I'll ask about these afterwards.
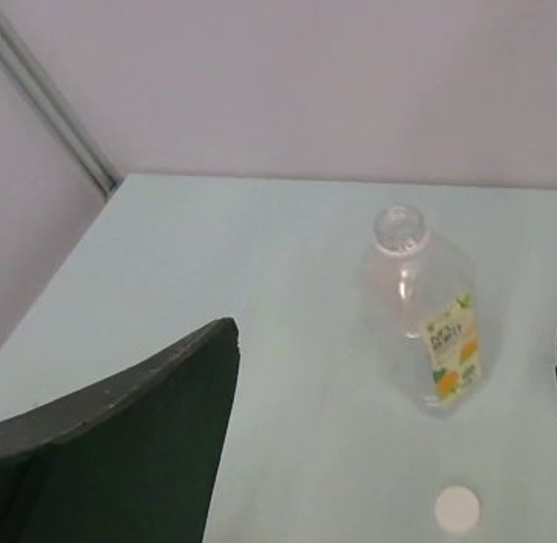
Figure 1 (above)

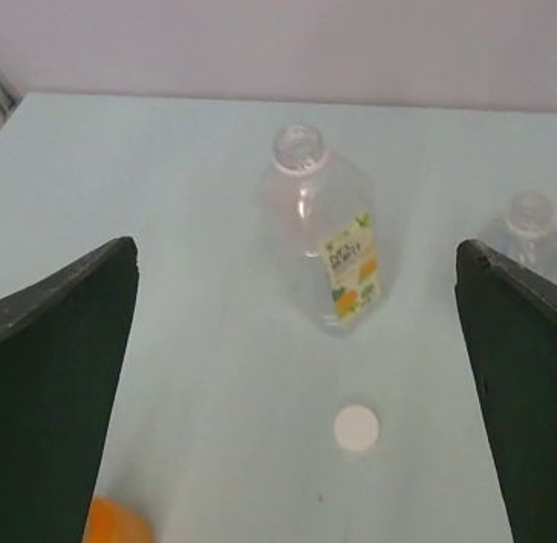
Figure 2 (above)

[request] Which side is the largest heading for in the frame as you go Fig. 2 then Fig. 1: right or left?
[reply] Right
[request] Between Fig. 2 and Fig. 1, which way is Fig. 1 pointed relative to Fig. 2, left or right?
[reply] Left
